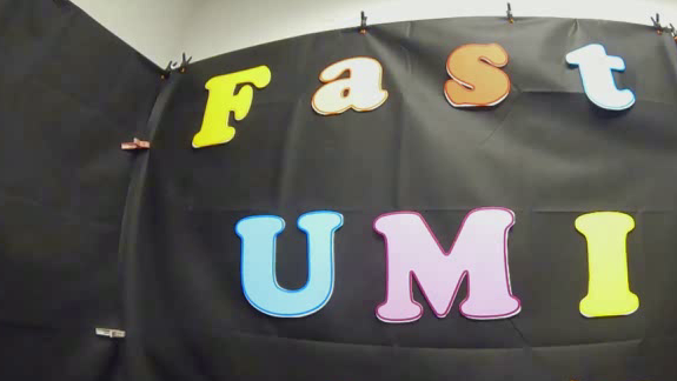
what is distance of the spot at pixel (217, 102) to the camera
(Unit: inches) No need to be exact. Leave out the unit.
54
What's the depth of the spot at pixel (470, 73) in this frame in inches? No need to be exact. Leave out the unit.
42
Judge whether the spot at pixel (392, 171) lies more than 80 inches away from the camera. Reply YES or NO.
NO.
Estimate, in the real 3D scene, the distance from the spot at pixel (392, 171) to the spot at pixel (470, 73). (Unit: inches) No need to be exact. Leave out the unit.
16
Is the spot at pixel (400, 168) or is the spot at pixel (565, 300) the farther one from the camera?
spot at pixel (400, 168)
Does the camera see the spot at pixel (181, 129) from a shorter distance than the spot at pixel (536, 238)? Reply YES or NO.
NO.
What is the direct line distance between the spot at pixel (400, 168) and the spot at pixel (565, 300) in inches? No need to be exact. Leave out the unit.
23
